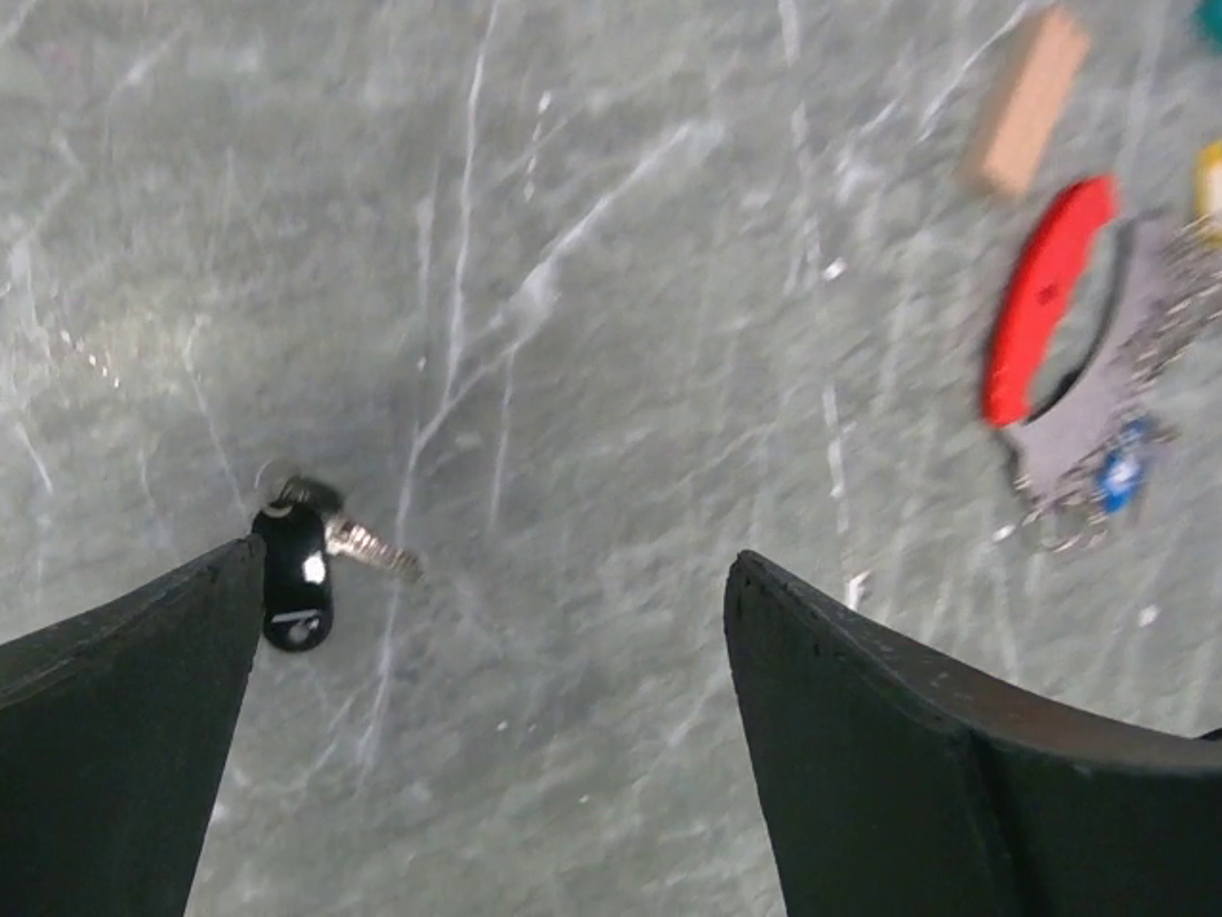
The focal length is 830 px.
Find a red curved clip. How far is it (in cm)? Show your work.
Location: (1054, 258)
Opposite edges: (988, 418), (1093, 179)
Span in pixels = √((1093 − 988)² + (418 − 179)²) = 261 px
Real span ≈ 11.1 cm
Depth = focal length × real span / span in pixels = 830 × 11.1 / 261 = 35.3 cm
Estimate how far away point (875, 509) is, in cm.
33.1
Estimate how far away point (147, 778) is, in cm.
10.3
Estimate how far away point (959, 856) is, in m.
0.068
